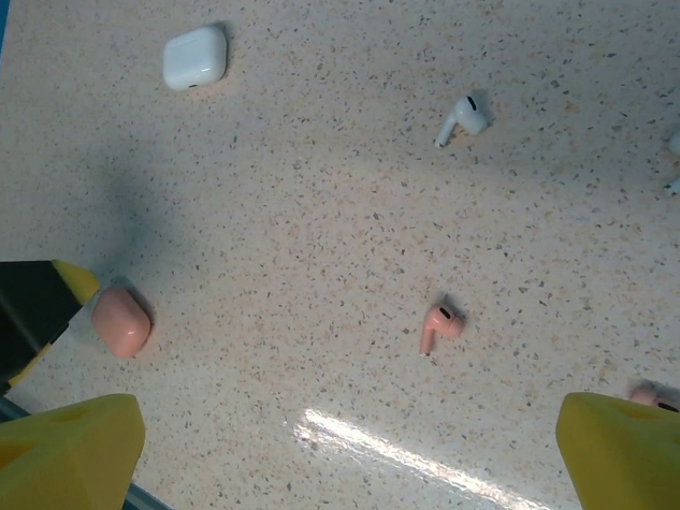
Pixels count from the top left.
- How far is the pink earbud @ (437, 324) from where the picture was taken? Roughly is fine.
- 23 centimetres
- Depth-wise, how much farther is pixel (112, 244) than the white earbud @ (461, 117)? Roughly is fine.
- 15 centimetres
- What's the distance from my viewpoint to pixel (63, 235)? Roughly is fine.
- 42 centimetres
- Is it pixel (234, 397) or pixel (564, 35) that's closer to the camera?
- pixel (564, 35)
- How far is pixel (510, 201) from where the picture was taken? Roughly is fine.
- 23 centimetres
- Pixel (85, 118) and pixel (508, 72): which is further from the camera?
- pixel (85, 118)
